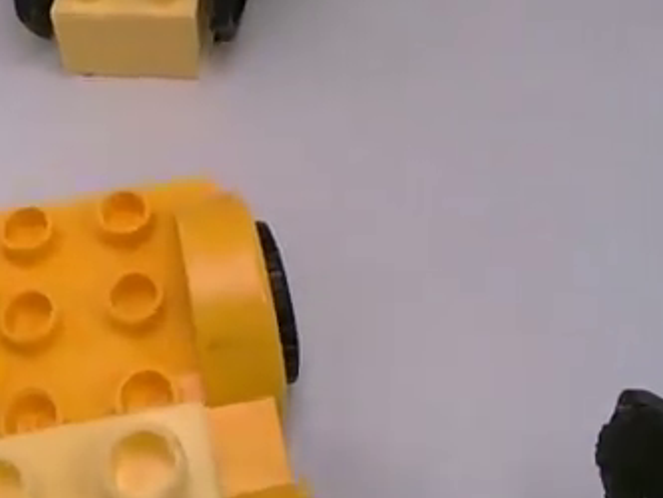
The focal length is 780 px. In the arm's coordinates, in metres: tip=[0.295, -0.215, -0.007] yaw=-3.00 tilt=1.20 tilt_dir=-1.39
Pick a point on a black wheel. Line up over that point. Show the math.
Black wheel: pixel (279, 291)
Going straight down, the gripper lands at: (224, 433)
Gap right in the picture ≈ 0.008 m
Gap up in the picture ≈ 0.025 m
Picture right, in the arm's axes = (cos(yaw), sin(yaw)) = (cos(-3.00), sin(-3.00)) = (-0.990, -0.141)
Picture up, in the arm's axes = (-sin(yaw), cos(yaw)) = (0.141, -0.990)
Move = gap right × picture right + gap up × picture up = 0.008 × (-0.990, -0.141) + 0.025 × (0.141, -0.990) = (-0.004, -0.026) m
Target = tip + move = (0.295, -0.215) + (-0.004, -0.026) = (0.291, -0.241) m
Length of the move = √((-0.004)² + (-0.026)²) = 0.026 m
Lined up already (within 0.02 m)? 0.026 ≥ 0.02, so no
